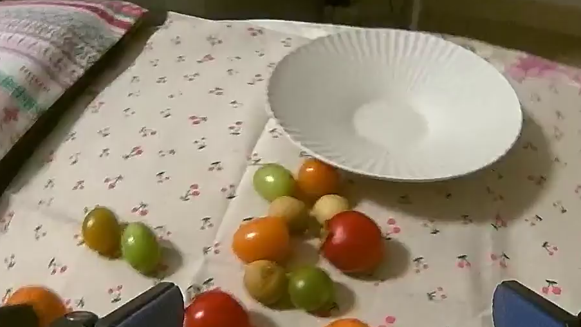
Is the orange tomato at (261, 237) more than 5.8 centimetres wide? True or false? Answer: false
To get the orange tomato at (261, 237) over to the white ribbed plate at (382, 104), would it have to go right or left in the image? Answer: right
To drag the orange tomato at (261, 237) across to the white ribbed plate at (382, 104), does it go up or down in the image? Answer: up
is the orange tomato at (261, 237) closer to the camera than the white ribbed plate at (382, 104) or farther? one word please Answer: closer
